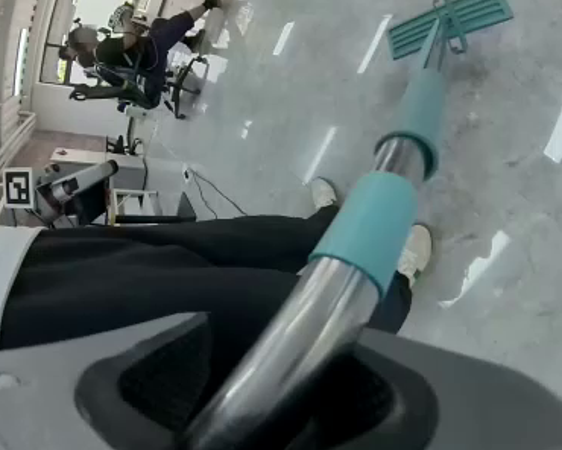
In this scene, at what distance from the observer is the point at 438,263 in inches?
25.62

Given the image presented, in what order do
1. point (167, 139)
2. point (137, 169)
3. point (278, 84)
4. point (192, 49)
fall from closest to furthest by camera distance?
1. point (278, 84)
2. point (192, 49)
3. point (167, 139)
4. point (137, 169)

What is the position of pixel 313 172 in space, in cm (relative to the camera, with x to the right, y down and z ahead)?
(14.3, -22.5, 96.6)

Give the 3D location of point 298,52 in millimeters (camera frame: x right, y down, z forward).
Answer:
(107, -861, 969)

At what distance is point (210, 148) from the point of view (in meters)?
1.62

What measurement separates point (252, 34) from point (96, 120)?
508.7cm

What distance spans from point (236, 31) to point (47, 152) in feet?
14.59

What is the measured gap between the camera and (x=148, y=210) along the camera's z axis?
252.9 centimetres

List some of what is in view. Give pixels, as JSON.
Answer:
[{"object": "teal sleeve", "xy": [375, 222]}]

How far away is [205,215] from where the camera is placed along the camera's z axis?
169.6 cm

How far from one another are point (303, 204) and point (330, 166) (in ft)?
0.69

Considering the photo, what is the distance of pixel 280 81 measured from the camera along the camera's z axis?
107.3 centimetres

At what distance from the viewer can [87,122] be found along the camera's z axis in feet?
12.78

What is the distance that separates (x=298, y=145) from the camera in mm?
1018

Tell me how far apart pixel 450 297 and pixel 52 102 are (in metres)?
6.92

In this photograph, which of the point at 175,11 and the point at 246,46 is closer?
the point at 246,46

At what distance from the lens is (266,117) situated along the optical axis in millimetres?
1165

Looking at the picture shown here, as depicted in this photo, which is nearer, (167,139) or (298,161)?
(298,161)
